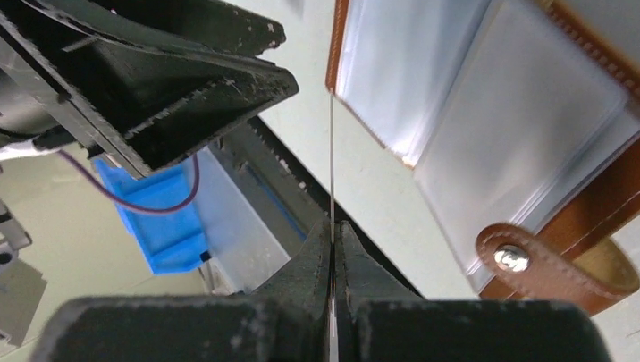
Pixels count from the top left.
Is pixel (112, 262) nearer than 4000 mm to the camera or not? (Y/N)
Y

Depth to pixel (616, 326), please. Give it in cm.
14.4 cm

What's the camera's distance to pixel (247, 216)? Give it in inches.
18.8 in

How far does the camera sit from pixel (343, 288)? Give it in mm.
82 mm

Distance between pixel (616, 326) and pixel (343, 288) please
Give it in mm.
131 mm

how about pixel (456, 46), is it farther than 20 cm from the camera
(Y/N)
N

